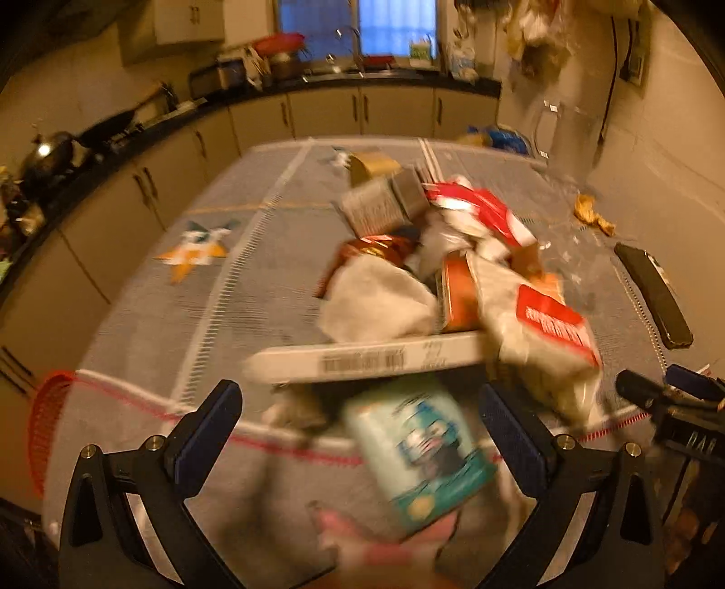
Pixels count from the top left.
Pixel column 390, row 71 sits 122.6cm from the camera.
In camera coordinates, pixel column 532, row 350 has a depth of 11.0cm.
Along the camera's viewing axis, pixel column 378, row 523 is 10.4cm out.
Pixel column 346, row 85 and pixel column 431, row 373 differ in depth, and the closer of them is pixel column 431, row 373.
